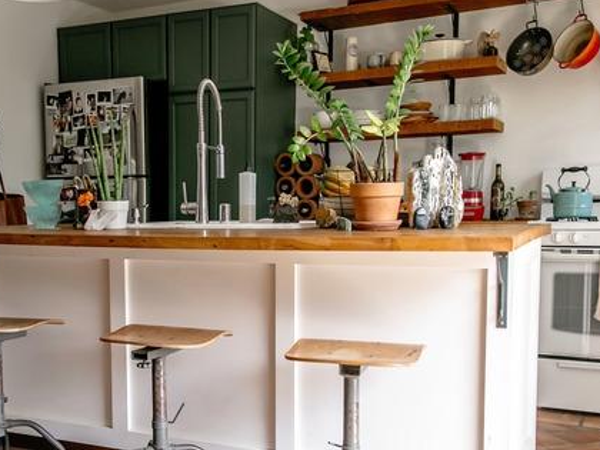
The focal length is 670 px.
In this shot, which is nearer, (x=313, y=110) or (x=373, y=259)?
(x=373, y=259)

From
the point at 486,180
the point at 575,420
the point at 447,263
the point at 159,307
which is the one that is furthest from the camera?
the point at 486,180

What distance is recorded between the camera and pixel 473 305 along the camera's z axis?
2.09 metres

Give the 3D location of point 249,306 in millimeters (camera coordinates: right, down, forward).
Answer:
(-183, 293, 2382)

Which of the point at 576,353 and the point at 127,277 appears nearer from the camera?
the point at 127,277

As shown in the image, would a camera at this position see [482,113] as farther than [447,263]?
Yes

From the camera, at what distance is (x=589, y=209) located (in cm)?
363

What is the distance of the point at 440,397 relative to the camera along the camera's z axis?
215cm

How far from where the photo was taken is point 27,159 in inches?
181

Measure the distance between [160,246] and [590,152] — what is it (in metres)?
2.73

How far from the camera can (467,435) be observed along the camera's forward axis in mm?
2117

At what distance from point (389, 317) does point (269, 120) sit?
247 centimetres

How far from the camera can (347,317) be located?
7.32ft

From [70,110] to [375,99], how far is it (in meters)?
2.07

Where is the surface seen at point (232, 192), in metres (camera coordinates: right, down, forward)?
(-0.44, -0.21, 4.36)

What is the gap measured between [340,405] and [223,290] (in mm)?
584

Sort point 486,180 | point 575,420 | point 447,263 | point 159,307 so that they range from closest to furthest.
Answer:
point 447,263, point 159,307, point 575,420, point 486,180

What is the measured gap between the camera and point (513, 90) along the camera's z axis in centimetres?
407

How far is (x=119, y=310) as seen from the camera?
2.57m

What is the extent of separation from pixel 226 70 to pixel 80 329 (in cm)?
219

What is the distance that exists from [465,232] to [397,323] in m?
0.37

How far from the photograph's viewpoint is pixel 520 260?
2.22m

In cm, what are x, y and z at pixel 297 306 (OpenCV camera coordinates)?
(-1, 28, 229)
